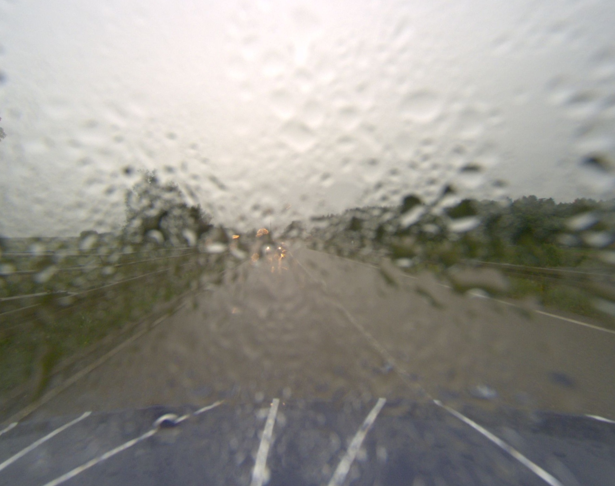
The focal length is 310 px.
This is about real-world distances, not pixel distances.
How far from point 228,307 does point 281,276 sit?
6624mm

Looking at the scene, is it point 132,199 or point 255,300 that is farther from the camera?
point 132,199

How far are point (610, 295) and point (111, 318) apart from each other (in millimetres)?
9206

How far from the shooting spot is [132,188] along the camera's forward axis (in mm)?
22996

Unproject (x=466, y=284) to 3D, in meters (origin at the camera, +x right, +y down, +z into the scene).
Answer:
(5.04, 1.34, 10.72)

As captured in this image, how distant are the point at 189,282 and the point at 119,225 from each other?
1662 centimetres

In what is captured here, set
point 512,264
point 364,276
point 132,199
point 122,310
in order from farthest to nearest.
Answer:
point 132,199, point 512,264, point 364,276, point 122,310

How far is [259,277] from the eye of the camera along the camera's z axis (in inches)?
531

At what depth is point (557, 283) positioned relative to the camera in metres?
7.27

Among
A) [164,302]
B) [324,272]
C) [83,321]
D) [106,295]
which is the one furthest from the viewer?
[324,272]

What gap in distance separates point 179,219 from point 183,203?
173cm

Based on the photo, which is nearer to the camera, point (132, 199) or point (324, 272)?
point (324, 272)

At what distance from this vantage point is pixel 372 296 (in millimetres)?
9067

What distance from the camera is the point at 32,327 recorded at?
12.9 ft

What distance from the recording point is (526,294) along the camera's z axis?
8539 millimetres

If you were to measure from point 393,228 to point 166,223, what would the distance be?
20.9m

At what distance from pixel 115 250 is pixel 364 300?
10.8m

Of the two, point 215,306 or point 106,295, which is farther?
point 215,306

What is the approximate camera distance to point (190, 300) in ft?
28.7

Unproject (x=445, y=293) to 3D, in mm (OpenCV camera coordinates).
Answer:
(3855, 1435, 9390)

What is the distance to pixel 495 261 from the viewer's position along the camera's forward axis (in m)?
19.7

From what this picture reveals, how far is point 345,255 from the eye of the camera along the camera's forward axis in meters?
27.8

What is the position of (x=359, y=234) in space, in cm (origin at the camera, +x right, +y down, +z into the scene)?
(713, -129, 4596)
